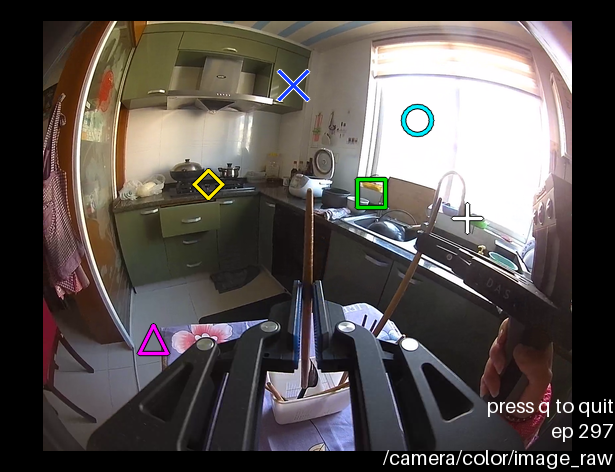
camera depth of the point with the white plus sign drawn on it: 0.94 m
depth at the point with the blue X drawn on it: 1.61 m
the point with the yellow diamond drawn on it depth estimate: 1.65 m
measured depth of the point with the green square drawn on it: 1.50 m
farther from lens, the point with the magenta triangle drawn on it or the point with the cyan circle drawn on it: the point with the cyan circle drawn on it
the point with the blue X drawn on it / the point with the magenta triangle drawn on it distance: 2.47 m
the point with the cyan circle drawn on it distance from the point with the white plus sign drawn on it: 0.81 m
